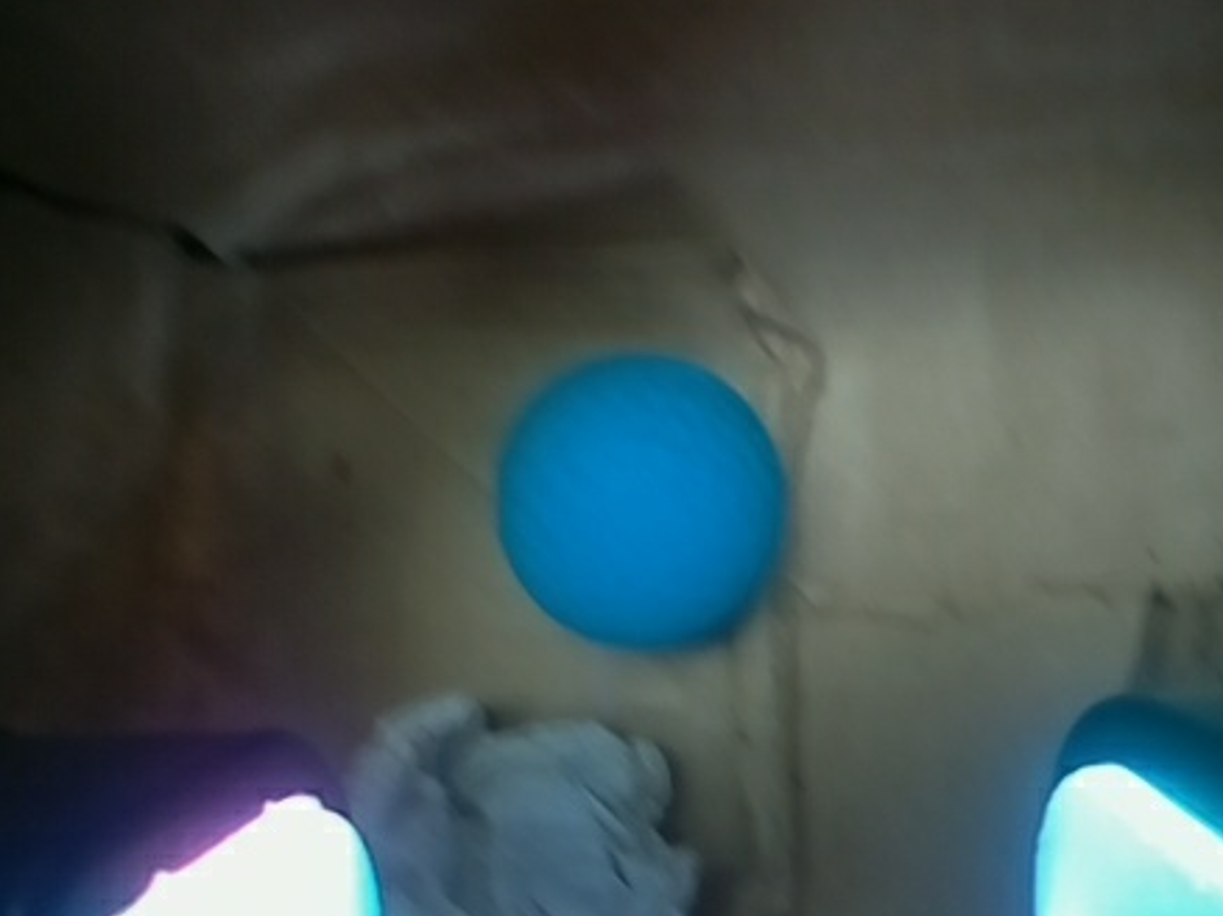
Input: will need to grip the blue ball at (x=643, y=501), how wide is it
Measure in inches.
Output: About 1.6 in.
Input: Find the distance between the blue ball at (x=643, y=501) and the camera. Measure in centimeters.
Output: About 12.2 cm.
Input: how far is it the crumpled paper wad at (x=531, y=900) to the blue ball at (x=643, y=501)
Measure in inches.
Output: About 2.1 in.
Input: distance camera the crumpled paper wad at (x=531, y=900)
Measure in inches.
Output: About 4.5 in.
